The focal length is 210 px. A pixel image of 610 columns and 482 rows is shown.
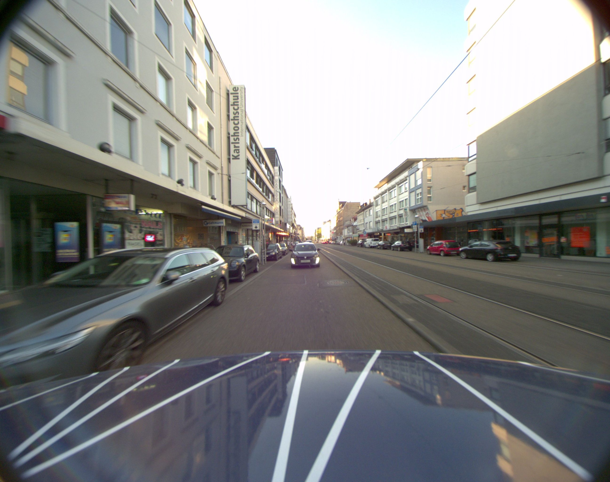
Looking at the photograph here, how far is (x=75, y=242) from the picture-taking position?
6417 mm

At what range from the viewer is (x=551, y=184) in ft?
47.4

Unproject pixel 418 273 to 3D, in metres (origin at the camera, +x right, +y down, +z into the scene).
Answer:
(5.24, 1.38, 9.96)

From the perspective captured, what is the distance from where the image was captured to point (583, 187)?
12.9 m

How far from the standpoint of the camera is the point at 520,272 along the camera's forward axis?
10582mm

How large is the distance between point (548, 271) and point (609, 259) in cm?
524

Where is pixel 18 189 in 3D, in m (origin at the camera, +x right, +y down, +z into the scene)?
(-6.81, -1.28, 5.08)

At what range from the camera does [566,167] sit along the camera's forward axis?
13504mm

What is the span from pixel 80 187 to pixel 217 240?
32.4 ft

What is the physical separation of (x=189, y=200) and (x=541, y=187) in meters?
22.3

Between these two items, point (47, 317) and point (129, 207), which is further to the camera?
point (129, 207)

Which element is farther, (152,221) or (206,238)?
(206,238)

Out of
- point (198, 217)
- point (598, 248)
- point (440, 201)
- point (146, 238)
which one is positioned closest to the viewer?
point (146, 238)

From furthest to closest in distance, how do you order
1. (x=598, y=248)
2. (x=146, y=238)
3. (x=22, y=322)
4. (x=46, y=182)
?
1. (x=598, y=248)
2. (x=146, y=238)
3. (x=46, y=182)
4. (x=22, y=322)

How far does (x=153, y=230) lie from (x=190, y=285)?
685cm

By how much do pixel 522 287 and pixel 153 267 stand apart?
9.99 m

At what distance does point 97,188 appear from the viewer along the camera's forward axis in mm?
6608

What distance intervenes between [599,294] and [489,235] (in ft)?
56.6

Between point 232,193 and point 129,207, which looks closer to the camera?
point 129,207

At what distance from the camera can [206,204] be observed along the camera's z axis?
1011 cm

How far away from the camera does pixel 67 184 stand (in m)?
5.89

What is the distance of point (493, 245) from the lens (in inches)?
570

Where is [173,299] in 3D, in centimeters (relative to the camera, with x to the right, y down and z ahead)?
(-214, 91, 345)
